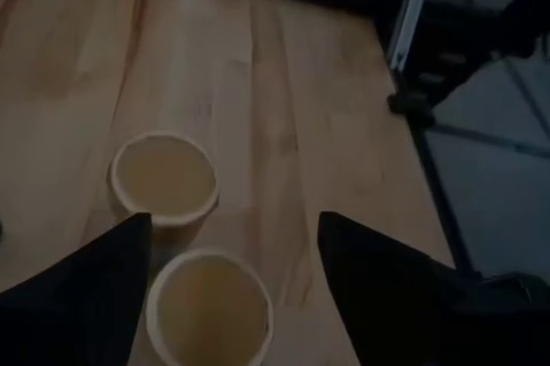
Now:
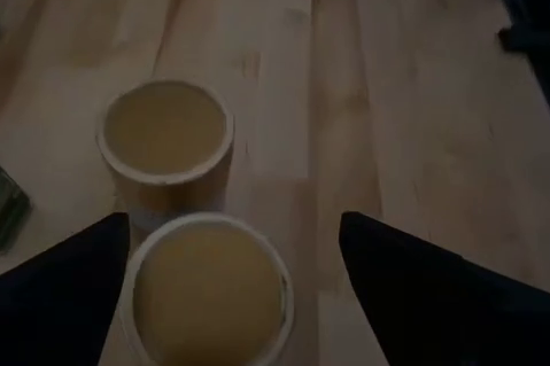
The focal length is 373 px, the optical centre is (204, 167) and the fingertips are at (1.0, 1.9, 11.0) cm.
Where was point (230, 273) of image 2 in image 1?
[227, 297]
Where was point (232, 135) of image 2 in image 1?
[218, 188]
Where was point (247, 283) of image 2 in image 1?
[239, 304]
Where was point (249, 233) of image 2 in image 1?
[240, 265]
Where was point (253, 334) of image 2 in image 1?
[246, 341]
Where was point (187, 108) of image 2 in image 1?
[182, 161]
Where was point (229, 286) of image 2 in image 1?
[226, 307]
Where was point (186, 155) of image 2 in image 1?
[185, 202]
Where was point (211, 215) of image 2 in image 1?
[210, 250]
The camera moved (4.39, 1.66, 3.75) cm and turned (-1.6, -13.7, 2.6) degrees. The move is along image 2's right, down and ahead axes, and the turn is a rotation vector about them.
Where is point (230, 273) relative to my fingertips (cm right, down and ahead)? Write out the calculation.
Match in image 1: (227, 297)
Lens distortion: small
Without the rotation = (227, 297) rotated by (1.6, 13.7, -2.6) degrees = (325, 288)
Shift in x = 325 - 230 = 95 px
Pixels from centre = 325 - 204 = 121 px
Depth = (focal length * move right - pixels from centre * move ahead) / shift = (373 * 4.39 - 121 * 3.75) / 95 = (1637.47 - 453.75) / 95 = 1183.72 / 95 = 12.5 cm
Right of the camera = (x - centre x) * depth / focal length = (230 - 204) * 12.5 / 373 = 0.9 cm
Down from the camera = (y - centre y) * depth / focal length = (273 - 167) * 12.5 / 373 = 3.6 cm
Offset = (right, down, depth) - fingertips = (0.9, 3.6, 12.5) - (1.0, 1.9, 11.0) = (-0.1, 1.7, 1.5) cm
Is that point where the fingertips would close? no
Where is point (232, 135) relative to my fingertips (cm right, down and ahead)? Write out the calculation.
Match in image 1: (218, 188)
Lens distortion: small
Without the rotation = (218, 188) rotated by (1.6, 13.7, -2.6) degrees = (311, 175)
Shift in x = 311 - 232 = 79 px
Pixels from centre = 311 - 204 = 107 px
Depth = (focal length * move right - pixels from centre * move ahead) / shift = (373 * 4.39 - 107 * 3.75) / 79 = (1637.47 - 401.25) / 79 = 1236.22 / 79 = 15.6 cm
Right of the camera = (x - centre x) * depth / focal length = (232 - 204) * 15.6 / 373 = 1.2 cm
Down from the camera = (y - centre y) * depth / focal length = (135 - 167) * 15.6 / 373 = -1.3 cm
Offset = (right, down, depth) - fingertips = (1.2, -1.3, 15.6) - (1.0, 1.9, 11.0) = (0.2, -3.2, 4.6) cm
Is that point where the fingertips would close? no
